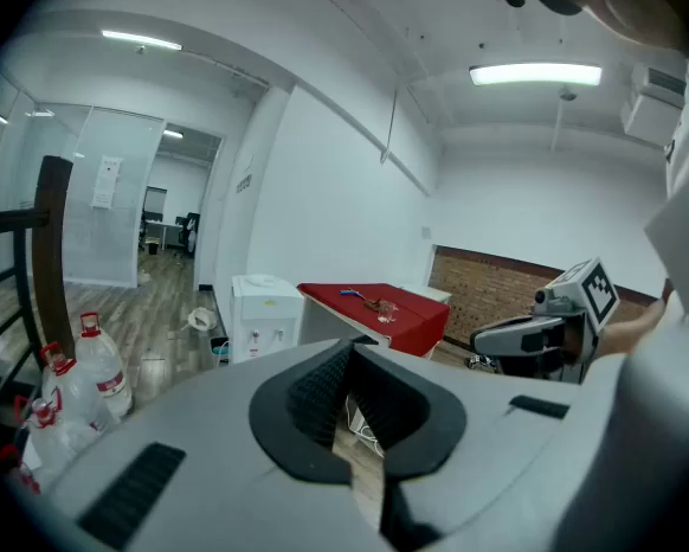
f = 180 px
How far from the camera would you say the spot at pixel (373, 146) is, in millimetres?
1405 millimetres

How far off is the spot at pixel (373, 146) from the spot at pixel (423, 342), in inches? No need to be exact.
68 inches

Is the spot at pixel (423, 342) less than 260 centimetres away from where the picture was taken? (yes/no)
Yes

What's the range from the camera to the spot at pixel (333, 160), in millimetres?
1174 millimetres

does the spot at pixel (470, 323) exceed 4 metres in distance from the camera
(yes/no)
No

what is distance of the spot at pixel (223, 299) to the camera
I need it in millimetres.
1635 millimetres

